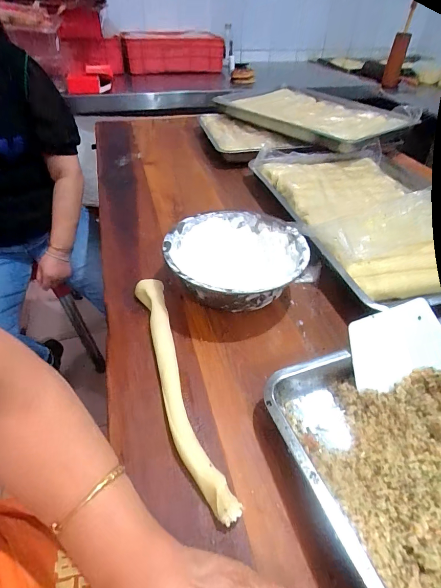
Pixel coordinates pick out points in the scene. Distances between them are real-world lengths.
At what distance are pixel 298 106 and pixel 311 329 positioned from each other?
1.071 meters

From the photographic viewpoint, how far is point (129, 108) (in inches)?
57.35

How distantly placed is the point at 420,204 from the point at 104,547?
0.704m

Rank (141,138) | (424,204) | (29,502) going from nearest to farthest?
(29,502), (424,204), (141,138)

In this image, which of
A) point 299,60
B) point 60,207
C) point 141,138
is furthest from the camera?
point 299,60

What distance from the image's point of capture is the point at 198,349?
0.482 m

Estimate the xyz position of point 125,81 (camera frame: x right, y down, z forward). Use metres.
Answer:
(-0.463, -1.033, 1.629)

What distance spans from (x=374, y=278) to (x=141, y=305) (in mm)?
381

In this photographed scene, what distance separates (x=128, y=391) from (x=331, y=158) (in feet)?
2.581

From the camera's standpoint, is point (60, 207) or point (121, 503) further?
point (60, 207)

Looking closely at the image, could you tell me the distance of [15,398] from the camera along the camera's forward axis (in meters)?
0.245

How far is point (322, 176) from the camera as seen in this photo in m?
0.819

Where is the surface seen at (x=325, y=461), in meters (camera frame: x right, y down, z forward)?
(0.110, 0.177, 0.354)

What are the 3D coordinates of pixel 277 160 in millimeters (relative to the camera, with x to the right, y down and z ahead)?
(149, -349, 880)

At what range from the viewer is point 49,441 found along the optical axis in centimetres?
24.7

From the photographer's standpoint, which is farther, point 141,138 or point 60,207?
point 141,138

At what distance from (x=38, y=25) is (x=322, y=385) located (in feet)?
5.369

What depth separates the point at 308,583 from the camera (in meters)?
0.288

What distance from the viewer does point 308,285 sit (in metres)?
0.584

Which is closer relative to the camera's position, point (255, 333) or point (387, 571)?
point (387, 571)

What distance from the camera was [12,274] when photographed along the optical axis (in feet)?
2.896

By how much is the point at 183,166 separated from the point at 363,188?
1.626 ft

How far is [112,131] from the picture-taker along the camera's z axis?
114.4 cm
